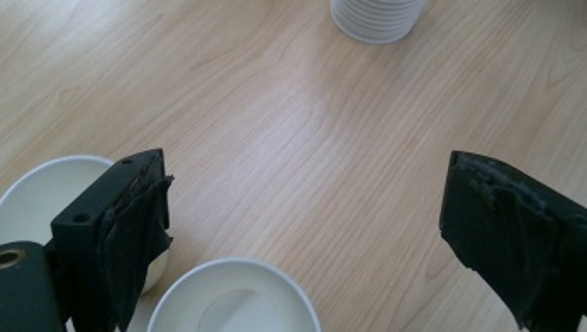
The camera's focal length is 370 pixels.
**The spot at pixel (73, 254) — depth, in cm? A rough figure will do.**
6

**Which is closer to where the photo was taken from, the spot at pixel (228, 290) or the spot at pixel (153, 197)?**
spot at pixel (153, 197)

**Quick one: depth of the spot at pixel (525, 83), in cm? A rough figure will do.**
30

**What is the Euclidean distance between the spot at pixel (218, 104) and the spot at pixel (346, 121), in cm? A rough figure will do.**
10

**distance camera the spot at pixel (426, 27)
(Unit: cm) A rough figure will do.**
31

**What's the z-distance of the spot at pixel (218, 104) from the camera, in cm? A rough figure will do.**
27

